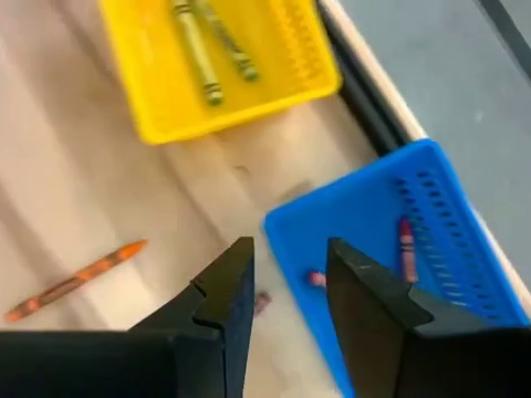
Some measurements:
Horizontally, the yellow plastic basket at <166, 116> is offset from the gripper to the left.
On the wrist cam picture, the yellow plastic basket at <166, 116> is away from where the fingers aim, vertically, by 0.9in up.
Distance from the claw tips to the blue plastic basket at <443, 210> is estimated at 5.8in.
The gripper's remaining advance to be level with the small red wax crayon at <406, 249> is 5.0in.
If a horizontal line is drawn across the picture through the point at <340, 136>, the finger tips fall below it.
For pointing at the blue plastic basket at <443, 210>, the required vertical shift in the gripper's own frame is down.
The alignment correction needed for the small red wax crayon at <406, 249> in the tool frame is 3.4in right and 2.6in down.
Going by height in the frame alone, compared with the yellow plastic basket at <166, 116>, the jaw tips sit lower.
